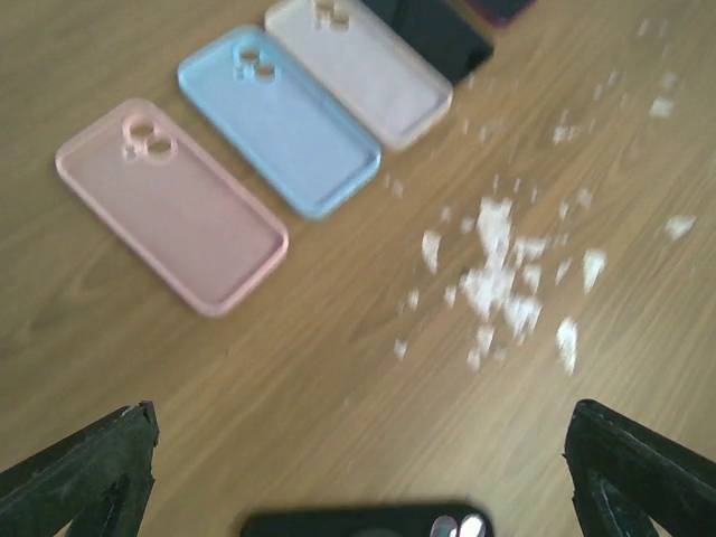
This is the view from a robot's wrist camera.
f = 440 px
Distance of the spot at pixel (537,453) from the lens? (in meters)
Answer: 0.291 meters
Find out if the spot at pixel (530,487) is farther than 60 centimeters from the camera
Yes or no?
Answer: no
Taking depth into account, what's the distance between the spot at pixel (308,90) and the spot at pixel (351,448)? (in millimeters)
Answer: 257 millimeters
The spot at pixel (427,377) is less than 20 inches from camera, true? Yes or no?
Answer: yes
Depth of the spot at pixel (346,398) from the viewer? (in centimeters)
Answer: 28.1 centimeters
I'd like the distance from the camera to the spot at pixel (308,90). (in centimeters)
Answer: 33.2 centimeters
